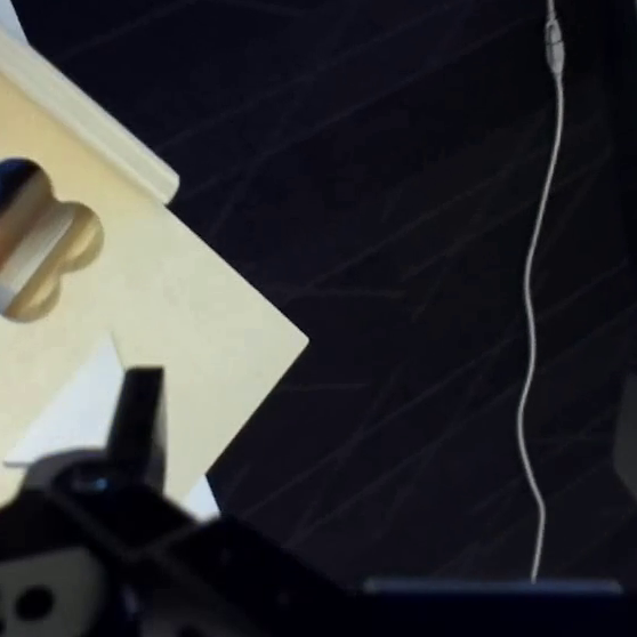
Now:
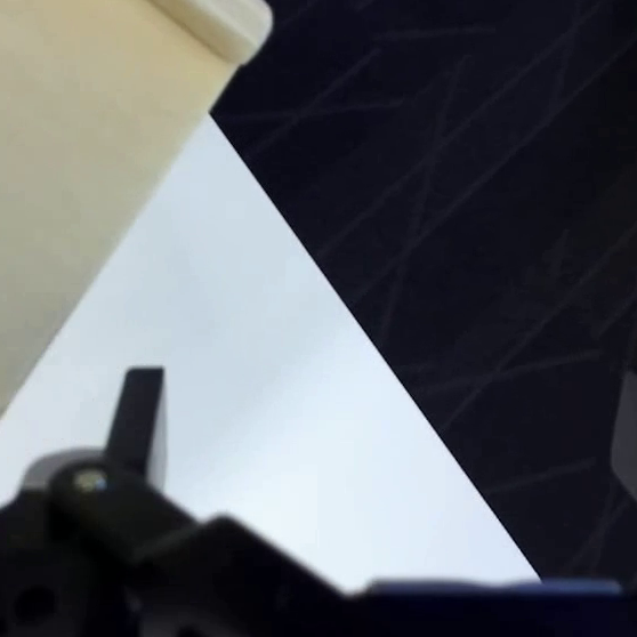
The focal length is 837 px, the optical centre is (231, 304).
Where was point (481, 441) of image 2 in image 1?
hidden
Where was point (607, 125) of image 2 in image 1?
[475, 93]
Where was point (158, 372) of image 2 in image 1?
on the gripper
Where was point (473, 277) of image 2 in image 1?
[313, 198]
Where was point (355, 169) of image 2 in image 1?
[236, 65]
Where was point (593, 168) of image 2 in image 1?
[449, 129]
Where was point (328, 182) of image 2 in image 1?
[207, 70]
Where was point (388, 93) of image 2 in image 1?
[289, 0]
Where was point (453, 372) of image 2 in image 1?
[270, 278]
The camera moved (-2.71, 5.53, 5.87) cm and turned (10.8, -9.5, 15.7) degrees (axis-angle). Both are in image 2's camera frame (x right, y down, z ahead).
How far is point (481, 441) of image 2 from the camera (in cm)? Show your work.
In image 1: hidden, so can't triangulate
Depth by eye ~ 117.3 cm
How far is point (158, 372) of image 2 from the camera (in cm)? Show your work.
In image 1: it moves with the camera, so can't triangulate
Depth by eye ~ 15.0 cm
